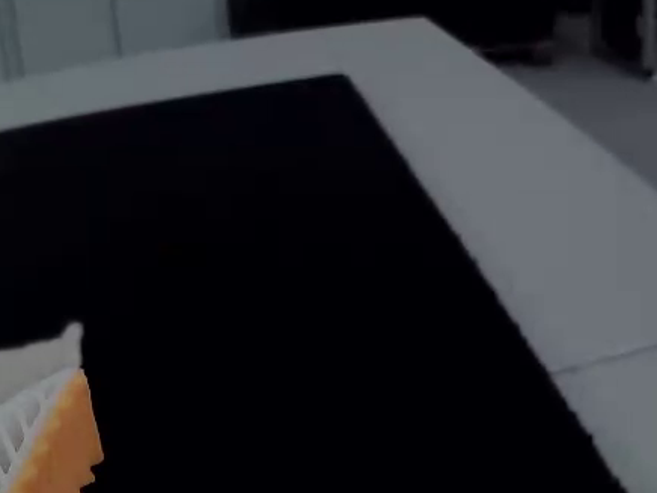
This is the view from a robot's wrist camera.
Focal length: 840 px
Which is closer: the surface at <605, 50>, the surface at <641, 168>?
=> the surface at <641, 168>
What's the range from the camera to the surface at <198, 80>? A rough figure will do. Say it as you would aloud.
=> ninety-six centimetres
Say the depth of the surface at <27, 116>. A rough figure will do. Say it as you would aloud.
=> ninety-one centimetres
